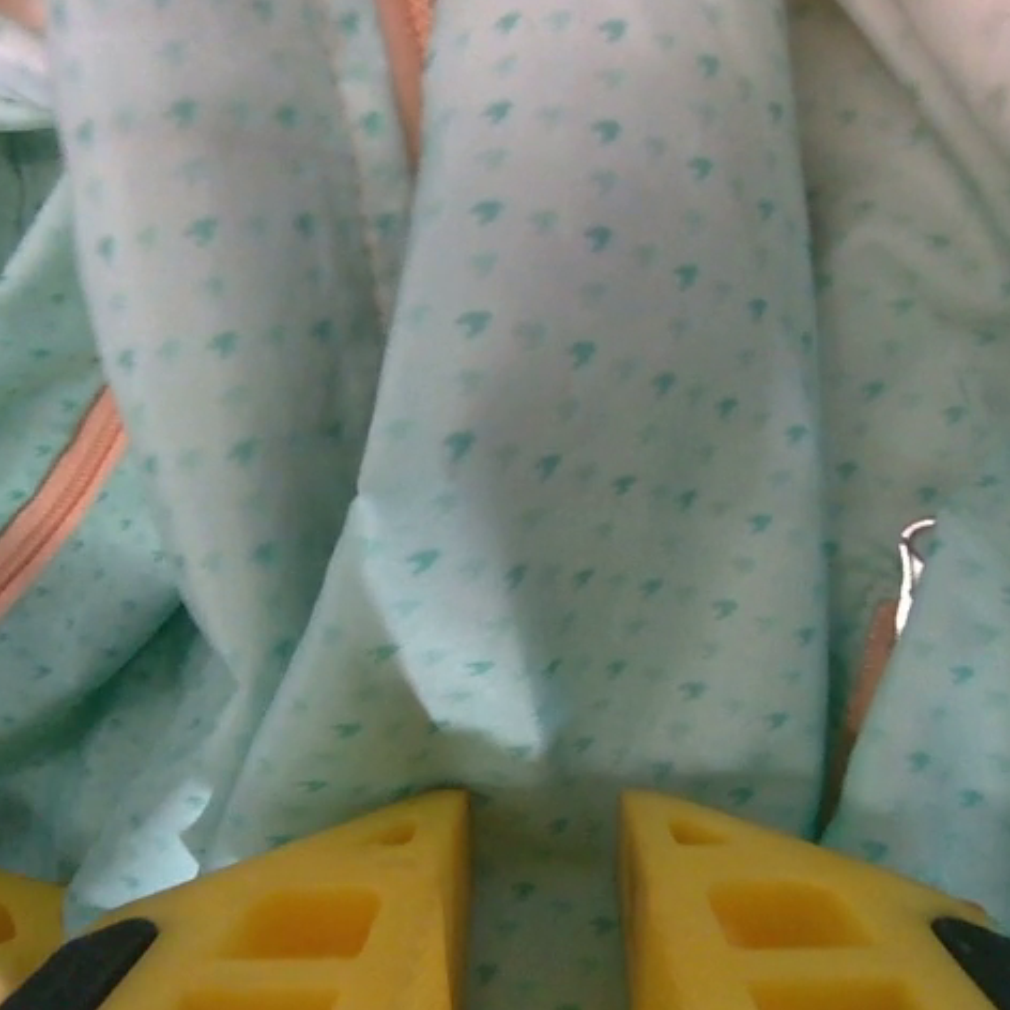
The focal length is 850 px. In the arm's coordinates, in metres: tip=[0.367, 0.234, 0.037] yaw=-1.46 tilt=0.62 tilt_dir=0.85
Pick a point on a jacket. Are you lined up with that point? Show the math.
Jacket: pixel (583, 420)
Going straight down, the gripper lands at: (545, 832)
Offset right in the image ≈ 0.008 m
Offset up in the image ≈ 0.044 m
Image right, in the arm's axes = (cos(yaw), sin(yaw)) = (cos(-1.46), sin(-1.46)) = (0.111, -0.994)
Image up, in the arm's axes = (-sin(yaw), cos(yaw)) = (0.994, 0.111)
Move = offset right × image right + offset up × image up = 0.008 × (0.111, -0.994) + 0.044 × (0.994, 0.111) = (0.045, -0.003) m
New position = tip + move = (0.367, 0.234) + (0.045, -0.003) = (0.412, 0.231) m
Length of the move = √(0.045² + (-0.003)²) = 0.045 m
Lined up (within 0.02 m)? 0.045 ≥ 0.02, so no
